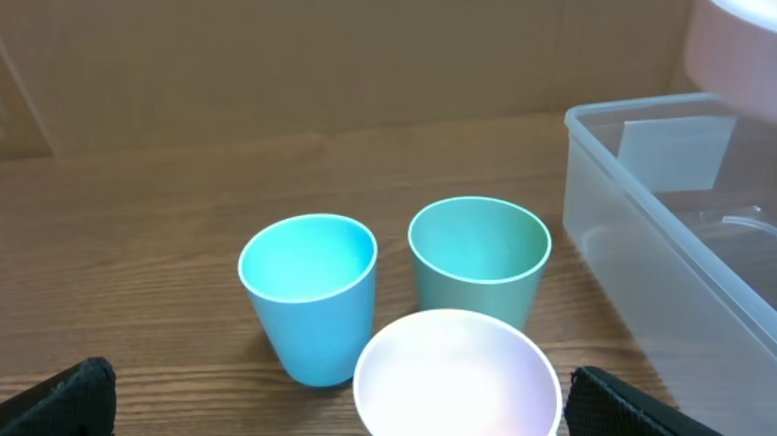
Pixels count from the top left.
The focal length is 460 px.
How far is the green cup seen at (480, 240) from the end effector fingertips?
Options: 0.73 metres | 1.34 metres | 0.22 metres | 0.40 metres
0.22 metres
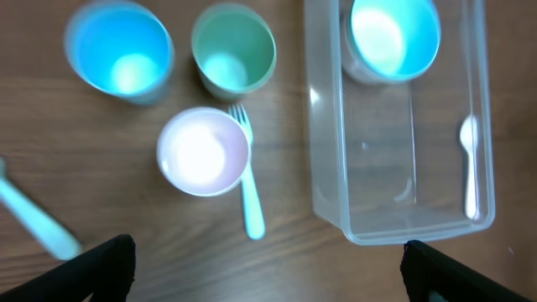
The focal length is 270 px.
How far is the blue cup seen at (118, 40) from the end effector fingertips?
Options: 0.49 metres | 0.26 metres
0.26 metres
